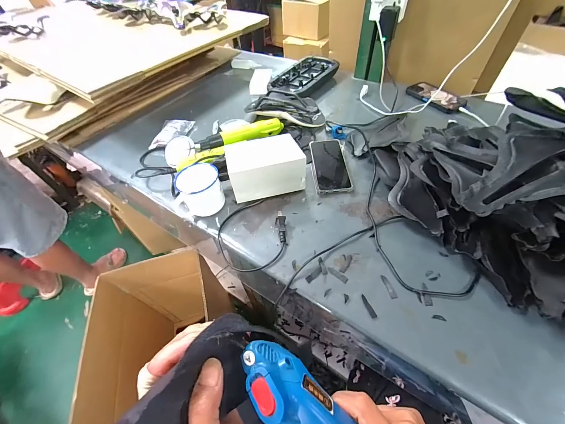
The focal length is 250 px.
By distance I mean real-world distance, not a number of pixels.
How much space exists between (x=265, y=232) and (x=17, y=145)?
2.467 ft

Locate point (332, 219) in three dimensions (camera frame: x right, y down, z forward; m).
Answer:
(0.103, 0.015, 0.509)

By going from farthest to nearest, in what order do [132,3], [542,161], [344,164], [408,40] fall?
[132,3]
[408,40]
[344,164]
[542,161]

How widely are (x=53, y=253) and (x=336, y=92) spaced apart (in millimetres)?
1372

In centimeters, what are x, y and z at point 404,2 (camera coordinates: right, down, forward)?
(32.4, -55.7, 66.2)

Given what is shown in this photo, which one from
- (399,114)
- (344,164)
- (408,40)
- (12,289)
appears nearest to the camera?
(344,164)

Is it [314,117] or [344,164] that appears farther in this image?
[314,117]

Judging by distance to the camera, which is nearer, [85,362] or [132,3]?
[85,362]

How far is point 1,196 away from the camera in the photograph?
0.86 m

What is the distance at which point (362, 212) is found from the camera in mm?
516

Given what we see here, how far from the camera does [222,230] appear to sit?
50.5 cm

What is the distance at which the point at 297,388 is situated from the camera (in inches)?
7.25

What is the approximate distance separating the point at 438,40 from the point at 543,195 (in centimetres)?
67.6

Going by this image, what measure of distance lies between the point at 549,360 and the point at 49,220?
149.0 cm

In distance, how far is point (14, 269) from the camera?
1189mm

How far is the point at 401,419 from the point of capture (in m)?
0.20

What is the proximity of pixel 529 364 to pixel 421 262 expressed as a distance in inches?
7.18

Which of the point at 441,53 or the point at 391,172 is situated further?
the point at 441,53

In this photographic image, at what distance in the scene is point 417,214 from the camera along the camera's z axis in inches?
18.68

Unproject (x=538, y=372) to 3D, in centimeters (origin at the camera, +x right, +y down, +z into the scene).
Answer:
(35.1, 22.1, 34.1)

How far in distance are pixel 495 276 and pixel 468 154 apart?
0.677 feet

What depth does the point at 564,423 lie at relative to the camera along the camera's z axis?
1.026 feet

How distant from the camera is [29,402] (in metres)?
1.02
